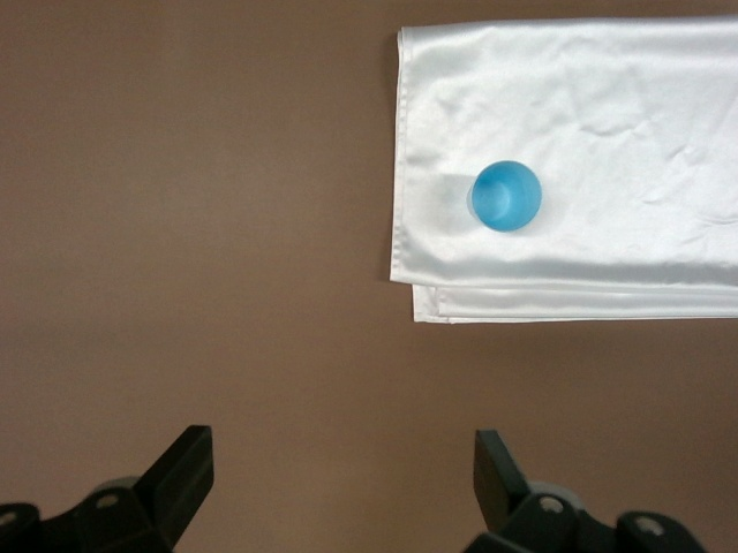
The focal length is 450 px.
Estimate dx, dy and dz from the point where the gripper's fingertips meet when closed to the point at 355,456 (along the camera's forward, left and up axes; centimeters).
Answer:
(43.7, 1.2, -17.5)

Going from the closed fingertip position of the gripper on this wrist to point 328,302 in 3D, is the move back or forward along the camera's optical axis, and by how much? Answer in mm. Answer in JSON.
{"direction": "forward", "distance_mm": 414}

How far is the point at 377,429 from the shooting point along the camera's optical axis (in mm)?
596

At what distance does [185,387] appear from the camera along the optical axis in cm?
59.7

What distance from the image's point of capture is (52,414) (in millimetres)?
607

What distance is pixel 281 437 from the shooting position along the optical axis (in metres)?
0.601

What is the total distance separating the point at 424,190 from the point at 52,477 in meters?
0.644

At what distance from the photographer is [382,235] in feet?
1.859

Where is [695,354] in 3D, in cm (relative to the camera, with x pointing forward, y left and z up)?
(56.9, -41.6, -9.4)

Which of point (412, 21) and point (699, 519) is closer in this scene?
point (412, 21)

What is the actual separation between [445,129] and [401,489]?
47.4 centimetres

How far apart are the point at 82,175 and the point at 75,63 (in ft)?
0.452

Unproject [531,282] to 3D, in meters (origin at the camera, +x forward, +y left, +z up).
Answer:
(0.558, -0.198, -0.002)

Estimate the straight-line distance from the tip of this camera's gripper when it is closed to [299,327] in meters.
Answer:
0.428

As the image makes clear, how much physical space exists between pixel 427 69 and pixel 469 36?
2.43 inches

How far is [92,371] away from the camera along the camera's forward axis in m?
0.599

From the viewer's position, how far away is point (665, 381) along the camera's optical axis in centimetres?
57.5

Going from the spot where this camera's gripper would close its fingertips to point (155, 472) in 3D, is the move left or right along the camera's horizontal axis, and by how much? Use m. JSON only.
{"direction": "left", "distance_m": 0.048}

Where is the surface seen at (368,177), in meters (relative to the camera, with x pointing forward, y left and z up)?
(0.560, 0.005, 0.129)

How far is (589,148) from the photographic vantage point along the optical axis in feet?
1.783

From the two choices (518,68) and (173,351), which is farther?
(173,351)

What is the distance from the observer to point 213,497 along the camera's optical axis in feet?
2.015

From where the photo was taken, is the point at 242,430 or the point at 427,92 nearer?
the point at 427,92

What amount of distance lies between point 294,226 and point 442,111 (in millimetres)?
231

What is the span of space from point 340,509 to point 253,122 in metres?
0.526
